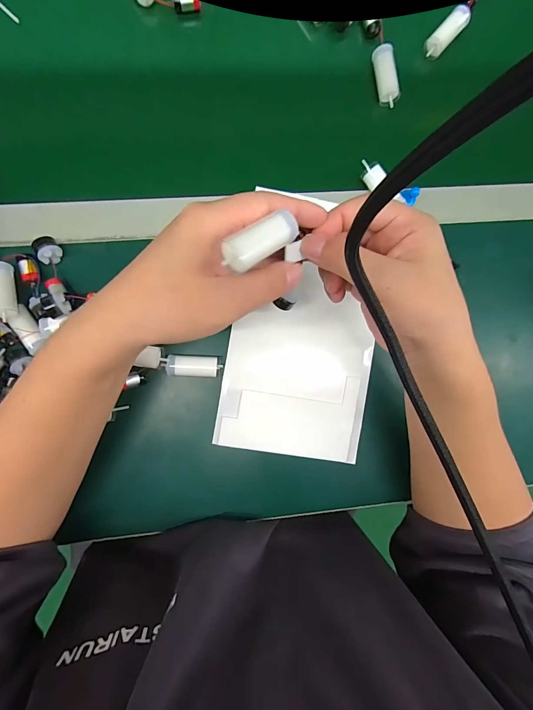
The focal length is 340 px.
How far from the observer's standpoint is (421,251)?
0.218 m

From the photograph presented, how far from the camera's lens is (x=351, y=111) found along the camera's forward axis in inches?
16.41

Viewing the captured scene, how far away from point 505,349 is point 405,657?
1.023ft

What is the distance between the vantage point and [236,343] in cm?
34.3

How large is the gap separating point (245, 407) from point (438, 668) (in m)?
0.235

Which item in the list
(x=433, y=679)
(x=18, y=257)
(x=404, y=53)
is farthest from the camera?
(x=404, y=53)

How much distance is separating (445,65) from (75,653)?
631 mm

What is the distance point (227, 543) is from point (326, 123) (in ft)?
1.631

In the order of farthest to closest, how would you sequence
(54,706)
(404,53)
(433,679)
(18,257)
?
1. (404,53)
2. (18,257)
3. (433,679)
4. (54,706)

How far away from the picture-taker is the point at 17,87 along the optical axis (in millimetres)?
368

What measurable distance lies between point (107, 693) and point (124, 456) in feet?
0.590

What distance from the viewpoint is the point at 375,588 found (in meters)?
0.275

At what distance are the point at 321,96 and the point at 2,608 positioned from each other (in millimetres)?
575

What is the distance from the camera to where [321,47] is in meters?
0.387

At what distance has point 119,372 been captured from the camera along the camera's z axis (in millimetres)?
231

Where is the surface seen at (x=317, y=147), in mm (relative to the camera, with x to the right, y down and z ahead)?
(68, -281, 455)

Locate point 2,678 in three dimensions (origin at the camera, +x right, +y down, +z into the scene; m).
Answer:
(-0.151, 0.185, 0.193)

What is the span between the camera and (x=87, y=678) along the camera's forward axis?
19.5 cm

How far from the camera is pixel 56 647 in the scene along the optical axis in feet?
0.730

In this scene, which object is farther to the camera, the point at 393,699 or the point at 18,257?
the point at 18,257

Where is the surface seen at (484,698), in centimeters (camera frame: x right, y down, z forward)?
(13.0, 20.5, 20.0)

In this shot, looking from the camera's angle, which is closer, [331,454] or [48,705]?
[48,705]

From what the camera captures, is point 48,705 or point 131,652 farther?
point 131,652
